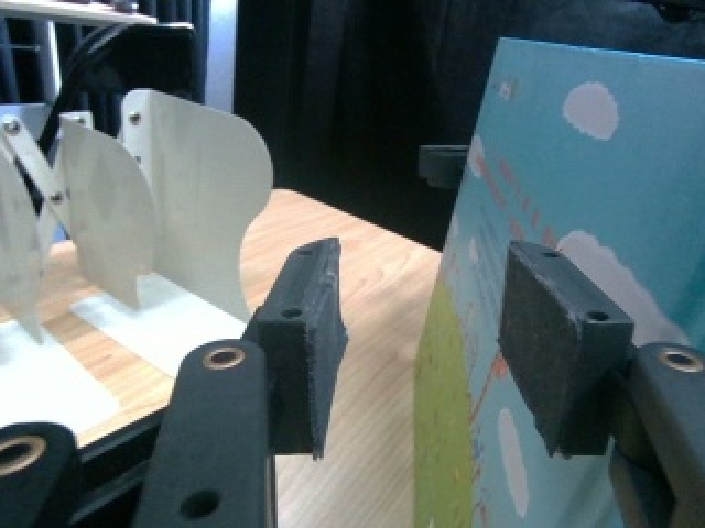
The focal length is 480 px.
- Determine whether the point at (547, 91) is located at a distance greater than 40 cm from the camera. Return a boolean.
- False
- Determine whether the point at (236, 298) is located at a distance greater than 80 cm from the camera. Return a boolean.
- False
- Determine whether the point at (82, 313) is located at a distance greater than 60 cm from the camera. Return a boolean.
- False
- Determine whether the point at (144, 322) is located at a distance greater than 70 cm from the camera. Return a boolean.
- False
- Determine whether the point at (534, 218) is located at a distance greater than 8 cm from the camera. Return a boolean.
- True
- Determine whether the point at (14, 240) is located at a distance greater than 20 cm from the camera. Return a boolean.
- True
